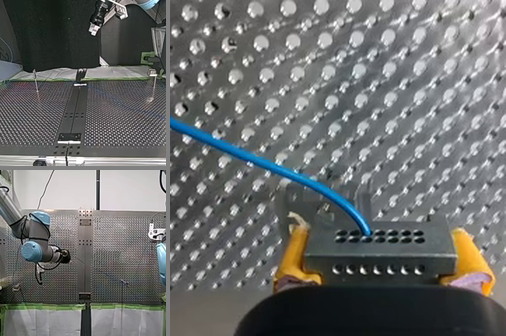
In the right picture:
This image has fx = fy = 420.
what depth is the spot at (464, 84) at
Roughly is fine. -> 0.27 m
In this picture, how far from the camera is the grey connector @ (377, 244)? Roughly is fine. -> 0.10 m
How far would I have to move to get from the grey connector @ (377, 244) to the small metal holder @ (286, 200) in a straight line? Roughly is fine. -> 0.21 m
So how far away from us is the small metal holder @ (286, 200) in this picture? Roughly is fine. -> 0.31 m
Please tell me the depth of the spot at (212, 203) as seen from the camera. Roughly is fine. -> 0.31 m
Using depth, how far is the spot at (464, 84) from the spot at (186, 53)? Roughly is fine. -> 0.17 m
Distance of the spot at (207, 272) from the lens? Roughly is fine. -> 0.33 m
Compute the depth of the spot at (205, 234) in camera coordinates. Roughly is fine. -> 0.32 m
